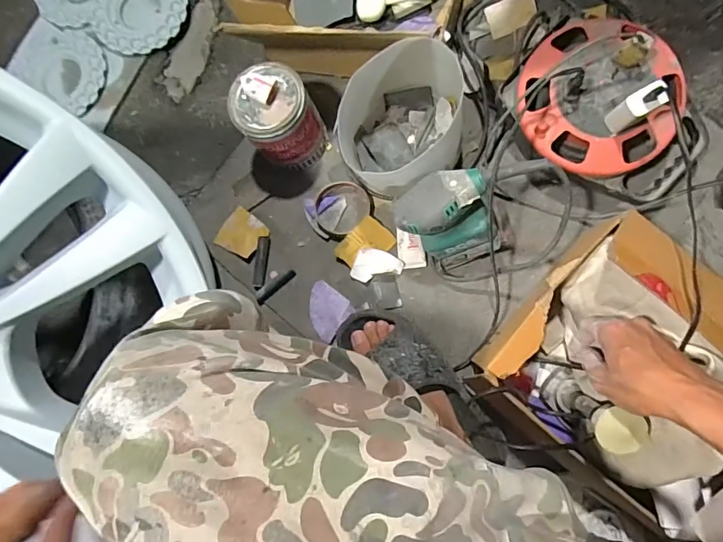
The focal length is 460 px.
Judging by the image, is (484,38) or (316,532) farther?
(484,38)

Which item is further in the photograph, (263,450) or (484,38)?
(484,38)

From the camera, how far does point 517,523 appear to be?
1.013 feet

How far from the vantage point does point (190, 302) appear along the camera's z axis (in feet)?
1.202

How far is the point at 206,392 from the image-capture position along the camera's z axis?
0.241 metres

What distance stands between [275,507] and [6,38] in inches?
38.93

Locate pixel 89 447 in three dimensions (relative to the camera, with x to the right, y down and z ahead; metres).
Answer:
(-0.133, 0.087, 0.225)

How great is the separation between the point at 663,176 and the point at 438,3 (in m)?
0.411

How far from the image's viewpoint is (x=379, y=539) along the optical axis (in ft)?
0.809

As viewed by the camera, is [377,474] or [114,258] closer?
[377,474]

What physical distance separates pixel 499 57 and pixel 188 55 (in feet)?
1.689

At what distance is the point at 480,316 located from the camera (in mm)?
646

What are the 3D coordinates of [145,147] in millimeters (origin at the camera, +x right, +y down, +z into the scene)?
(-352, -202, 748)

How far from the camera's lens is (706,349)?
0.422 meters

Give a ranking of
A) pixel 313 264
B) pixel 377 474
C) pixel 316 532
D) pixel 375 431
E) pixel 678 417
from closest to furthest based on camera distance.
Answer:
pixel 316 532 → pixel 377 474 → pixel 375 431 → pixel 678 417 → pixel 313 264

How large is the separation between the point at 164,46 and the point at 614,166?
2.373 ft

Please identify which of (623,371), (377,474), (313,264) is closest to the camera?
(377,474)

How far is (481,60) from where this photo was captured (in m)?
0.680

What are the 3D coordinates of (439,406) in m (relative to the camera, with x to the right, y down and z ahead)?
(0.101, 0.175, 0.592)

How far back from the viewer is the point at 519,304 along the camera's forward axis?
637 millimetres

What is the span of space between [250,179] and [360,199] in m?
0.178

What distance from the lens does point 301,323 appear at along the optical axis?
682 millimetres

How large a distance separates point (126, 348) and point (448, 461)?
20.3cm
